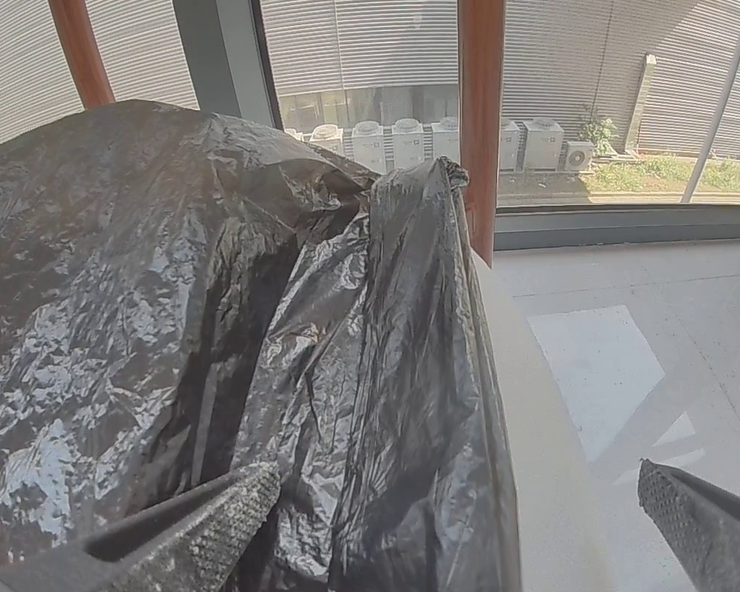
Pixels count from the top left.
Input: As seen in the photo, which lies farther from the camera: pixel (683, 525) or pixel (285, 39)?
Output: pixel (285, 39)
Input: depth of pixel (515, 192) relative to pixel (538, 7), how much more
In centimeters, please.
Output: 26.3cm
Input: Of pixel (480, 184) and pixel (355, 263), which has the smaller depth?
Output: pixel (355, 263)
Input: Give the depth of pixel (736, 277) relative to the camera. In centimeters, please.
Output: 65.9cm
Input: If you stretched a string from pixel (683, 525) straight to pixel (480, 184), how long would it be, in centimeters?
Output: 22.9cm
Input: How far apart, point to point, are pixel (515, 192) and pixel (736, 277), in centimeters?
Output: 59.4cm
